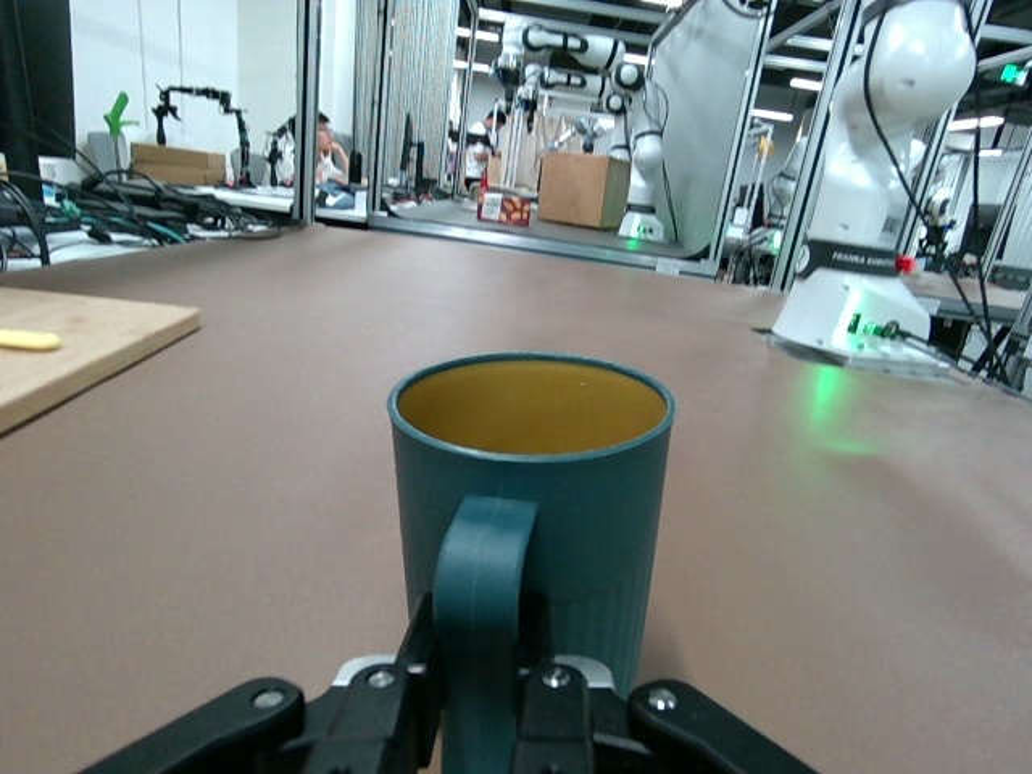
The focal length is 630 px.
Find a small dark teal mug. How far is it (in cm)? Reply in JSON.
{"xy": [553, 428], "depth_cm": 19.8}
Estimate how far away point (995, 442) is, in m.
0.568
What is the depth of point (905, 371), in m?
0.799
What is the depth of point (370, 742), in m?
0.092
